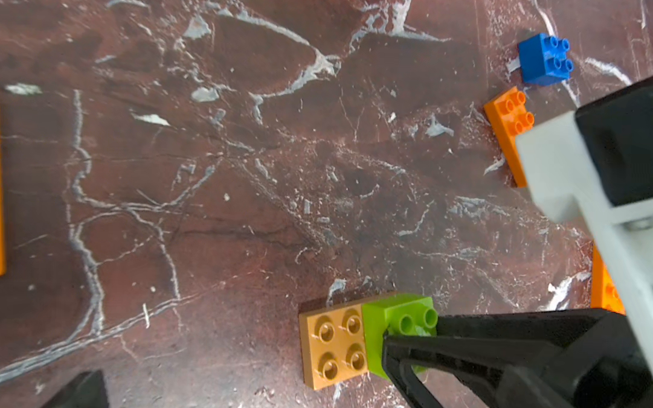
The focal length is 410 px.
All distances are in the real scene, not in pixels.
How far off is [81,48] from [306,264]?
142 millimetres

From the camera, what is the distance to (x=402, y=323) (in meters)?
0.206

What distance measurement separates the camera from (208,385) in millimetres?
184

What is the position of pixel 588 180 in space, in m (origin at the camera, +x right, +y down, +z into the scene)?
(0.081, -0.008, 0.132)

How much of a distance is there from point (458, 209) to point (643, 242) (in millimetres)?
150

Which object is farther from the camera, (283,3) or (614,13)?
(614,13)

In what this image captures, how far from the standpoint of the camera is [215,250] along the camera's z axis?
190 millimetres

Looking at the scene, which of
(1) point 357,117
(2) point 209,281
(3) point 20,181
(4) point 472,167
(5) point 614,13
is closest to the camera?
(3) point 20,181

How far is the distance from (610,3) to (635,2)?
0.063m

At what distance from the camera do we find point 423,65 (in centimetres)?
27.3

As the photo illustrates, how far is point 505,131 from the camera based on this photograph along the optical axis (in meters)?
0.299

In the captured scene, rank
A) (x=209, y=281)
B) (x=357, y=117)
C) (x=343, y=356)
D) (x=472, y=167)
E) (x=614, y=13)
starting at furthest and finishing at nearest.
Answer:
1. (x=614, y=13)
2. (x=472, y=167)
3. (x=357, y=117)
4. (x=343, y=356)
5. (x=209, y=281)

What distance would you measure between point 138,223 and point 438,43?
0.737 feet

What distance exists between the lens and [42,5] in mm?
155

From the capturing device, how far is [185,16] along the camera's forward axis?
18.7 cm

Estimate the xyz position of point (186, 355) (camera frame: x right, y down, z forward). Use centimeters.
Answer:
(-6.1, 6.1, 18.0)

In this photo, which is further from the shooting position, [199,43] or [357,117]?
[357,117]

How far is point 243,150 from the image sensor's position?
0.654ft

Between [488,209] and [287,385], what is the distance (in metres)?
0.179

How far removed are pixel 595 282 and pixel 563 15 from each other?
0.224 meters

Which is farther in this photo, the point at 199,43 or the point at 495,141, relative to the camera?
the point at 495,141

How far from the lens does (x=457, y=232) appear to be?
0.905 ft

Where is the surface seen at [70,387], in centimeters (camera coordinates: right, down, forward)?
(-5.4, 3.6, 8.6)
